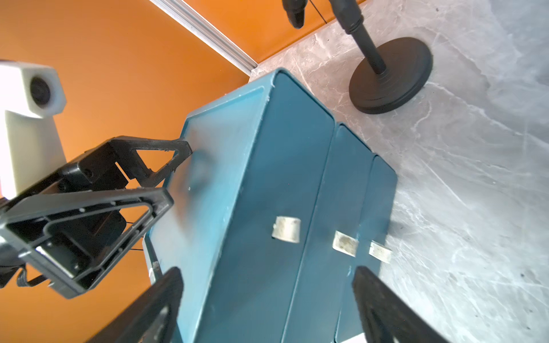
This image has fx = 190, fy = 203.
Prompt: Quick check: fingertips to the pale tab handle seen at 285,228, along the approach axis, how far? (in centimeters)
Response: about 3.3 centimeters

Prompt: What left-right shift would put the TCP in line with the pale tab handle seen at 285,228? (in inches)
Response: 0.4 inches right

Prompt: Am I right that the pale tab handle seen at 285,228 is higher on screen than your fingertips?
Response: yes

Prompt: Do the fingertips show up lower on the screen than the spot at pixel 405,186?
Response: yes

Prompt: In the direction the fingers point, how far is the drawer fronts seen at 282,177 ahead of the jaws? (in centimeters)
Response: about 5.2 centimeters

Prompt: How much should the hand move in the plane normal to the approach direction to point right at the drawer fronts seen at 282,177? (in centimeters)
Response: 0.8 centimeters right and 2.3 centimeters up

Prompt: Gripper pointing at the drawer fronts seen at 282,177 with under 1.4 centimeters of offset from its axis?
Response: no

